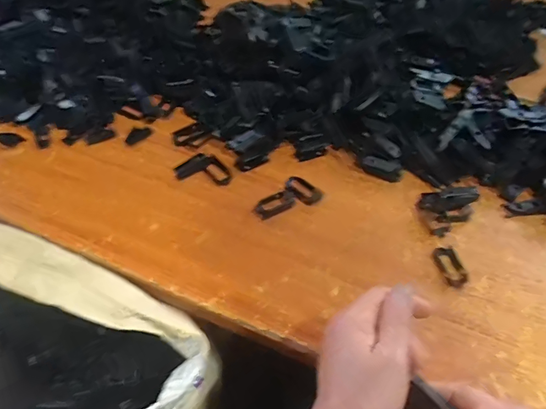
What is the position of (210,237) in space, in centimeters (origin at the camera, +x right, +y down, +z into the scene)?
(-7.1, 3.7, 48.0)

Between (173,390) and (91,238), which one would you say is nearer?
(173,390)

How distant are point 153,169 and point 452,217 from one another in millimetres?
377

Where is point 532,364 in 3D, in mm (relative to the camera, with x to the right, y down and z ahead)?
(250, 154, 408)

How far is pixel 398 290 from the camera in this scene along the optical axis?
1.086 feet

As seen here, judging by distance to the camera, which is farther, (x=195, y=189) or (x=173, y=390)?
(x=195, y=189)

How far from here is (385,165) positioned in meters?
0.553

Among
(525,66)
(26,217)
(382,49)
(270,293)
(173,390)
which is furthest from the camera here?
(525,66)

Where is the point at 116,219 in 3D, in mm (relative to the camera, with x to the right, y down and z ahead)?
(-182, 17, 497)

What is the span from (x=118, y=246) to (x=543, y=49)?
1.108m

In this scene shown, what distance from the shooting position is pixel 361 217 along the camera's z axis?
50.8 centimetres

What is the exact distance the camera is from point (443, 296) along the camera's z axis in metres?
0.446

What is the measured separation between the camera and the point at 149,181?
531mm

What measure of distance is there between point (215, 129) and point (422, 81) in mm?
342

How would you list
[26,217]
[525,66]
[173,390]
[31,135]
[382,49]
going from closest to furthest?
1. [173,390]
2. [26,217]
3. [31,135]
4. [382,49]
5. [525,66]

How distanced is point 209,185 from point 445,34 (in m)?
0.552

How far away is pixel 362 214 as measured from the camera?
509 mm

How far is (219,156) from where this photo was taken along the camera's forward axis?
56.2 cm

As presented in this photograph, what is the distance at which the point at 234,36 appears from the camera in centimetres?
61.4

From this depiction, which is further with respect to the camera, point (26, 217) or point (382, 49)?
point (382, 49)

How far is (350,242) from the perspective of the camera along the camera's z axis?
492 mm

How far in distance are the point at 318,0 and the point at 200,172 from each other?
1.619 ft

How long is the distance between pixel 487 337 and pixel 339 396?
0.221m
